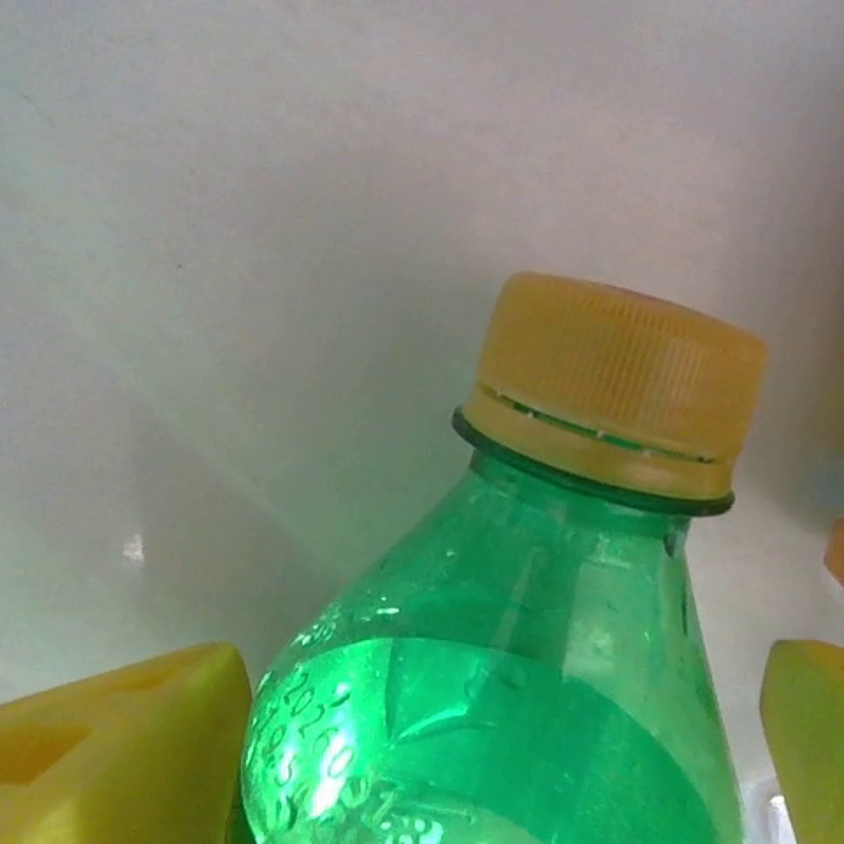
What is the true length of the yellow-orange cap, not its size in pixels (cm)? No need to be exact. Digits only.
3
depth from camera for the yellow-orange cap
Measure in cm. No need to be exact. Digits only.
6
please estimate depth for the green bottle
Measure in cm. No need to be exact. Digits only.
6
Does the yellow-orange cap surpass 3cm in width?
No.
